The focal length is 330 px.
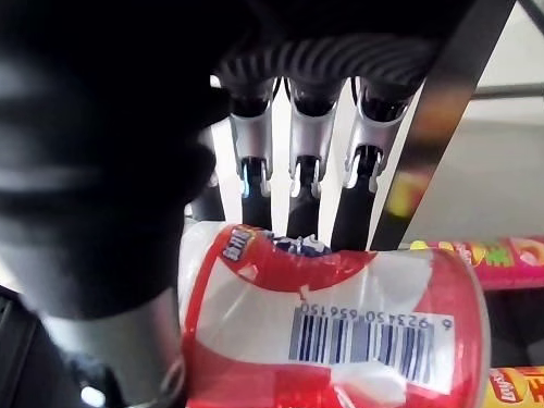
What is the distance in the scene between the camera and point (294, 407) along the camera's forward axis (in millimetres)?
86

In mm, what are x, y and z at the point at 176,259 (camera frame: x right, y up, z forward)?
(-19, -11, 66)

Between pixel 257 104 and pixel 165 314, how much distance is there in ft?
0.302

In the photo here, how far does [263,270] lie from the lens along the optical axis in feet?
0.321

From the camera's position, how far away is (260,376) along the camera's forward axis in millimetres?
86

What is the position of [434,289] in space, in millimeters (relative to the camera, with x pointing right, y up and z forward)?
(45, -24, 91)

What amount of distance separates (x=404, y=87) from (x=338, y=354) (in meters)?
0.087

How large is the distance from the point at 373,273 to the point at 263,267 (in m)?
0.033

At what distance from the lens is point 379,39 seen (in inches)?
2.82

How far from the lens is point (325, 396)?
0.085 meters

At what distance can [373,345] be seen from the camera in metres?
0.086

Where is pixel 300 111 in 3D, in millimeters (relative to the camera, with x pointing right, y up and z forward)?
(12, 38, 141)

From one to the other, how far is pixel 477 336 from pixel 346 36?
0.077 meters

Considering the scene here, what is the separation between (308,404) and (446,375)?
36 mm

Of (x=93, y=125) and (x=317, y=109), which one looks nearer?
(x=93, y=125)

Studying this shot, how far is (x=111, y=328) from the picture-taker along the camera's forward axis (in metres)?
0.061

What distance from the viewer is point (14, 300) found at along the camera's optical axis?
2.367ft

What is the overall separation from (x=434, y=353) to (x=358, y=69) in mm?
73

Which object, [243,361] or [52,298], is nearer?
[52,298]

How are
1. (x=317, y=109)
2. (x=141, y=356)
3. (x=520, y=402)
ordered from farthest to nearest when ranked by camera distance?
(x=520, y=402), (x=317, y=109), (x=141, y=356)

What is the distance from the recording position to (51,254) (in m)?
0.052

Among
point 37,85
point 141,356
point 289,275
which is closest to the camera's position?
point 37,85

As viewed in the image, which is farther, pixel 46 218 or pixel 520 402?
pixel 520 402
